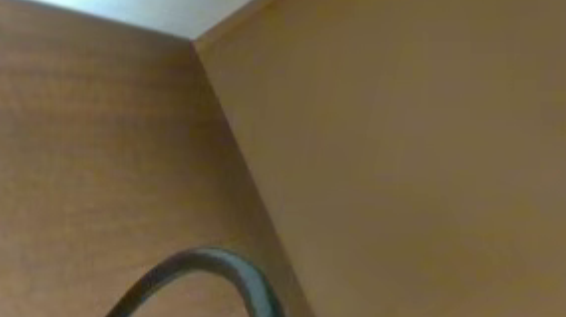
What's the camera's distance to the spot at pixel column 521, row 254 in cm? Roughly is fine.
85 cm.
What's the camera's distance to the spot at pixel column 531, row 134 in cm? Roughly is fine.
84 cm.
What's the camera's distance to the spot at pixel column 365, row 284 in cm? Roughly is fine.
95 cm.
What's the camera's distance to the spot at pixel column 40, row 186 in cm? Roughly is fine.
63 cm.
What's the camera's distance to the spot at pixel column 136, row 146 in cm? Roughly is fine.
80 cm.
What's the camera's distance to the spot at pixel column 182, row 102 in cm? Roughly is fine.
95 cm.
